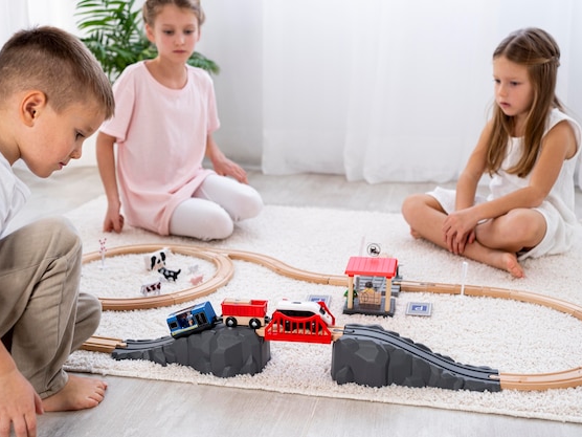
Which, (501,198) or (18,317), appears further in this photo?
(501,198)

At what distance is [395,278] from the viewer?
5.32 ft

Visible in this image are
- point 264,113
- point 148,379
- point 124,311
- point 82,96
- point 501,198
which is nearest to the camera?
point 82,96

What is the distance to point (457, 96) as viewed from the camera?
8.74 feet

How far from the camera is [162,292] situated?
1576mm

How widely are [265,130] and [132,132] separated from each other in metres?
0.87

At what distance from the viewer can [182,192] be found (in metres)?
2.02

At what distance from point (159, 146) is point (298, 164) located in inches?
35.0

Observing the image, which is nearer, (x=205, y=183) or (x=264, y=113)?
(x=205, y=183)

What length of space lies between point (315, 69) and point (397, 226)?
0.95m

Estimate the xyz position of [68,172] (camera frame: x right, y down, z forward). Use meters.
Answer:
(-0.88, -0.18, 2.76)

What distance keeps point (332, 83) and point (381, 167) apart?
1.29ft

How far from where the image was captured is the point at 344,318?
1438 mm

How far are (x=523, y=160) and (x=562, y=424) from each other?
894mm

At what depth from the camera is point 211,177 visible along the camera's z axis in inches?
83.9

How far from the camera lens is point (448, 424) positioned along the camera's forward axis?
1.07 metres

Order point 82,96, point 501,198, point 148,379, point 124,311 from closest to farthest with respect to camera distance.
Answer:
1. point 82,96
2. point 148,379
3. point 124,311
4. point 501,198

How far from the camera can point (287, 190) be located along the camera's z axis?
255 cm

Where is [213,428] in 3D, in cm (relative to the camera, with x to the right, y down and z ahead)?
(-12, 32, 107)

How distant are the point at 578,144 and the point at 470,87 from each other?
872 millimetres

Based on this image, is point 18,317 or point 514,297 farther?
point 514,297

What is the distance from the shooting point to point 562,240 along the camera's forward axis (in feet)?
5.97

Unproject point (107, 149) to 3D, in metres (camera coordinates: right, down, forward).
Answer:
(-0.53, -0.20, 2.02)
